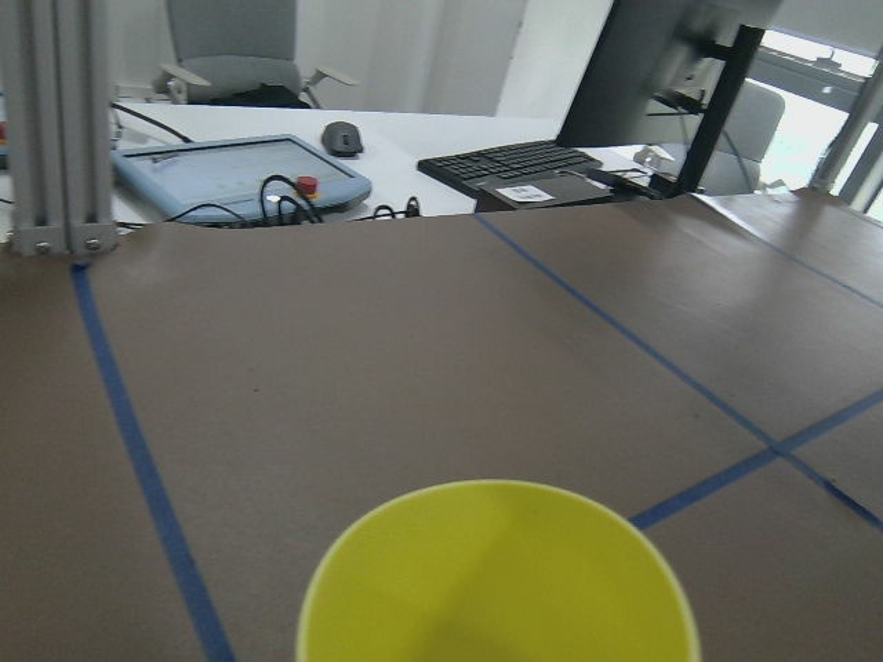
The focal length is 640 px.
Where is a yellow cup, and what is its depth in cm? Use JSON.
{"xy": [473, 571], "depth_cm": 16.0}
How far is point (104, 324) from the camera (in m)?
0.42
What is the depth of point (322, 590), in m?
0.14
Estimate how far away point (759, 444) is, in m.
0.47
